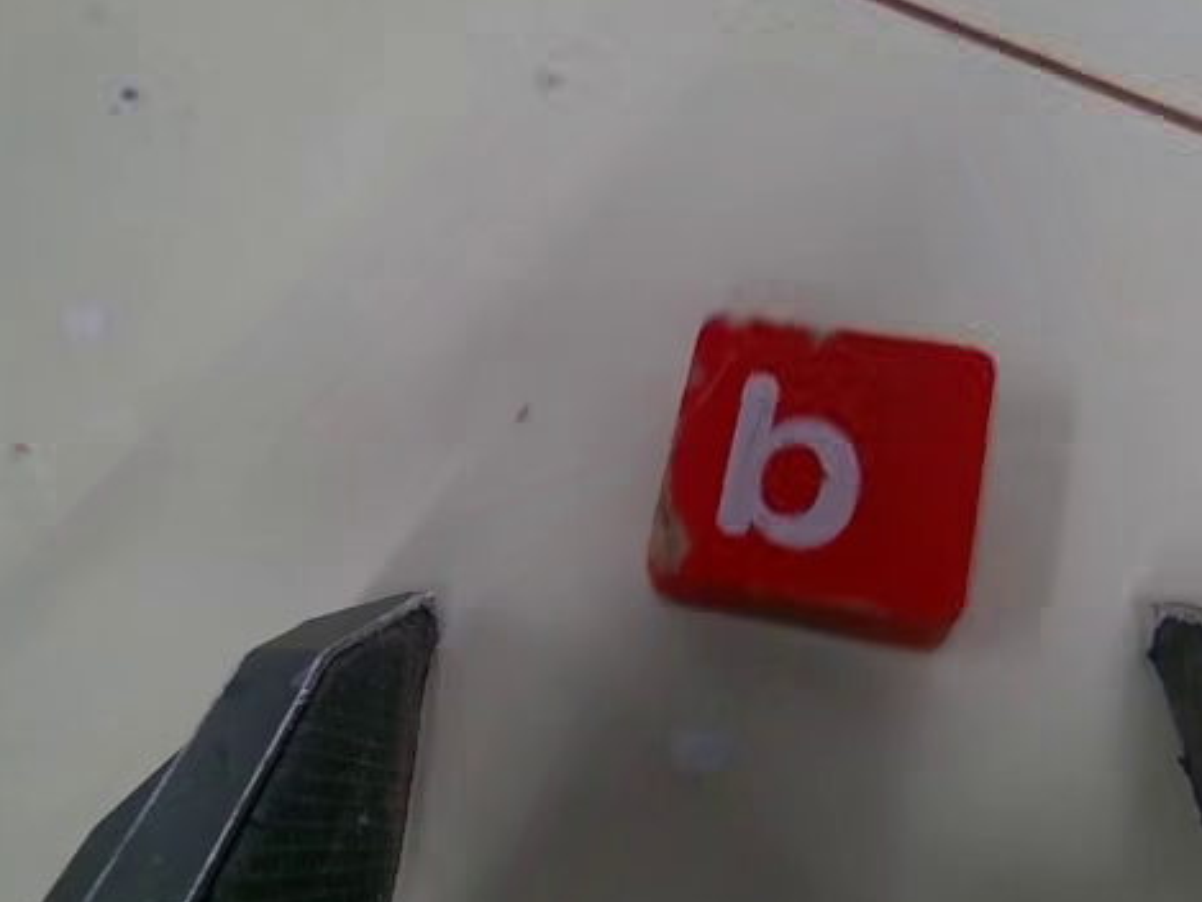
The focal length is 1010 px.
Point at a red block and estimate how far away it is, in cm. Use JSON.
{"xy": [826, 452], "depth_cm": 9.8}
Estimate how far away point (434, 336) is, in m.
0.119
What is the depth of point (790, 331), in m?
0.103
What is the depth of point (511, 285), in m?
0.121
